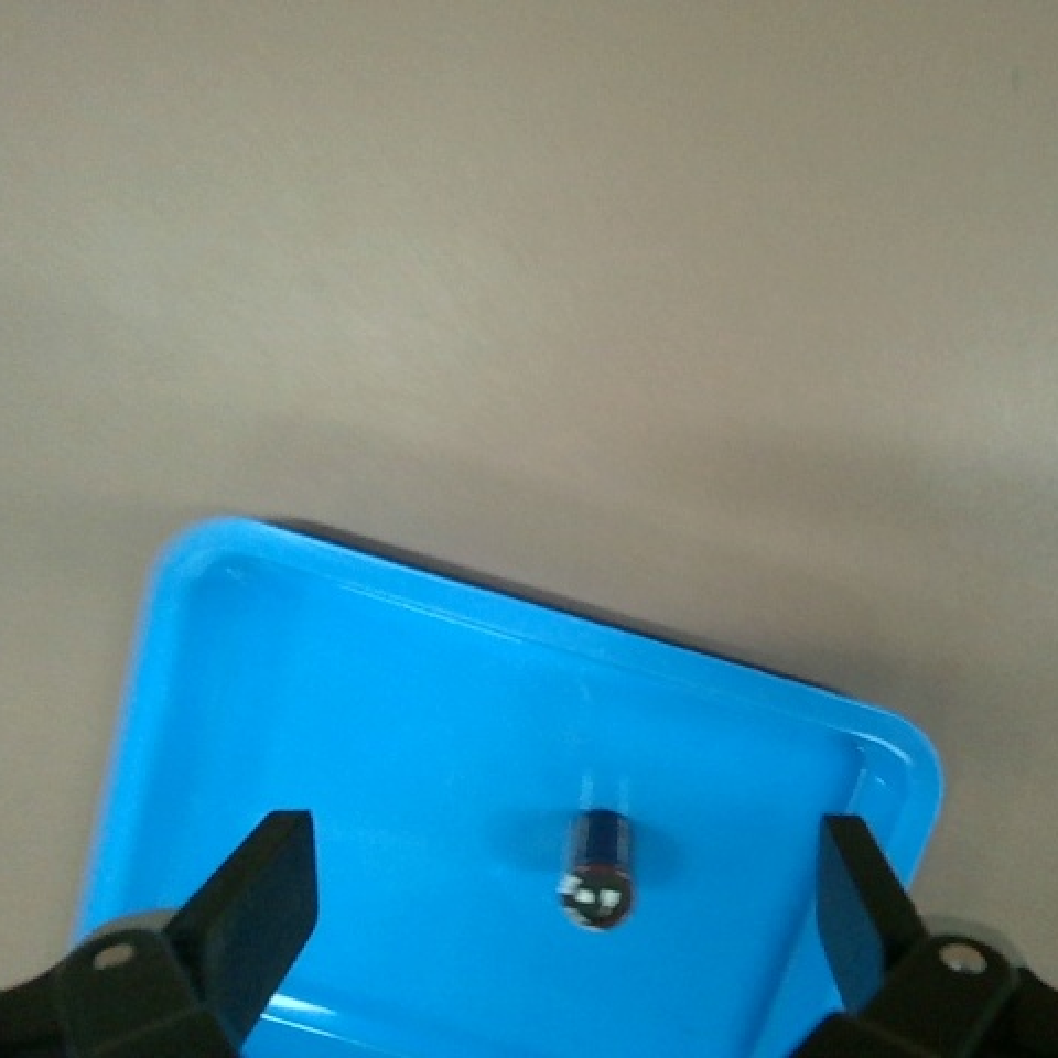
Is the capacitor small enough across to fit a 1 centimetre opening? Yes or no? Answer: No
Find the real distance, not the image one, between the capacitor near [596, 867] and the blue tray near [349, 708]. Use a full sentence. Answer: Going straight from the capacitor to the blue tray covers 12.8 centimetres.
